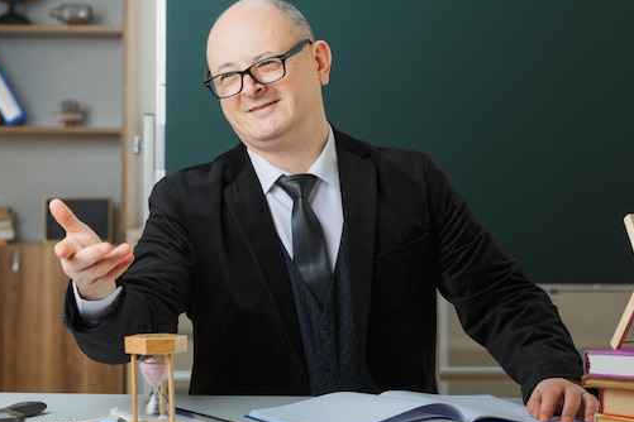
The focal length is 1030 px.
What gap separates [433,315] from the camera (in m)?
2.31

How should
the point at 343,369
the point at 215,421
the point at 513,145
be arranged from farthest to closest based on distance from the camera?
the point at 513,145, the point at 343,369, the point at 215,421

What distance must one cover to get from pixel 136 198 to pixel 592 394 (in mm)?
2922

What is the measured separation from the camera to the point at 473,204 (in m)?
3.21

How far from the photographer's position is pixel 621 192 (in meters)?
3.22

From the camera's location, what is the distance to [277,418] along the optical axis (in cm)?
148

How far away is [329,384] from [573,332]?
206 cm

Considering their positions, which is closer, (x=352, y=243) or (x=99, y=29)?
(x=352, y=243)

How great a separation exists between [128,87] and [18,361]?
1148mm

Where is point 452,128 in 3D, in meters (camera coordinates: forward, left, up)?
(3.20, -0.42, 0.26)

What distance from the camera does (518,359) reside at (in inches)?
74.6

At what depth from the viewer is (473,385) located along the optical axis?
4.09 meters

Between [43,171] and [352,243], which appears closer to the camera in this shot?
[352,243]

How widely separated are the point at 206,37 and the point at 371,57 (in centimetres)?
51

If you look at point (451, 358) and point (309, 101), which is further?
point (451, 358)

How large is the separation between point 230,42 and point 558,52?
1.38 metres

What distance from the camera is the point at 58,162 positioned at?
4422 mm

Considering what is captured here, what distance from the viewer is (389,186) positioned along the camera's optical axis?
2.30 metres

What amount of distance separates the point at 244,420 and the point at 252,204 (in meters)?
0.74

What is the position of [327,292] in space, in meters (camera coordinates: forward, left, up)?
(2.11, -0.02, -0.17)

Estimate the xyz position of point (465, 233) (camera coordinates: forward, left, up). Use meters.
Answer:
(2.26, -0.32, -0.05)

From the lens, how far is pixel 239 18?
2239 mm

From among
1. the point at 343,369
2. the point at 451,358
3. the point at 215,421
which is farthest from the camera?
the point at 451,358
